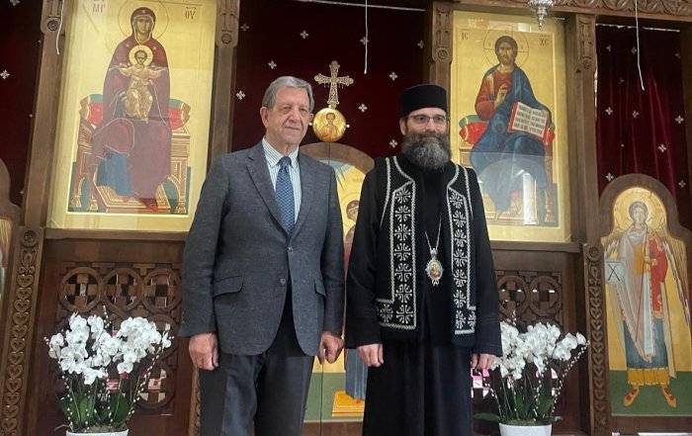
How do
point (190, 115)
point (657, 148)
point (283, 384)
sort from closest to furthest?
point (283, 384)
point (190, 115)
point (657, 148)

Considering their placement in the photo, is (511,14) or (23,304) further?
(511,14)

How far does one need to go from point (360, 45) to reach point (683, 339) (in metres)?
3.20

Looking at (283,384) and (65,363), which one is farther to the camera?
(65,363)

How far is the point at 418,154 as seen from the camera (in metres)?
2.08

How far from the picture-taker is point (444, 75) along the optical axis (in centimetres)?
345

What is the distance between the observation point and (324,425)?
3.45m

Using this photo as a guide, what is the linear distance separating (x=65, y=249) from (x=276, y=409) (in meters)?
2.06

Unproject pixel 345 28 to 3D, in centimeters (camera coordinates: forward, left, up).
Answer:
(413, 0, 148)

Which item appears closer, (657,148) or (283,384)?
(283,384)

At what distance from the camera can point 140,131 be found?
330 centimetres

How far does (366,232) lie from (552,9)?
2.52 m

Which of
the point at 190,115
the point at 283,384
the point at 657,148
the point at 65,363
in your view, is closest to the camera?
the point at 283,384

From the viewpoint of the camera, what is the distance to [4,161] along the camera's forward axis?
3623mm

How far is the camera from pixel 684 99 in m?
4.09

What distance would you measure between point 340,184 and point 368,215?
1737 mm

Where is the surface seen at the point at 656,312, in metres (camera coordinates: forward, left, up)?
(3.74, -2.20, -0.67)

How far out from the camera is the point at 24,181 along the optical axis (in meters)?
3.59

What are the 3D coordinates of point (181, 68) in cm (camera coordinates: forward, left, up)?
(343, 107, 97)

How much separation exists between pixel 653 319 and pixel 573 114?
5.13 ft

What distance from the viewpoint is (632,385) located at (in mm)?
3717

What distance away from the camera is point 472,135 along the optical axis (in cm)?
357

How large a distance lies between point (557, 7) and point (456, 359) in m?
2.73
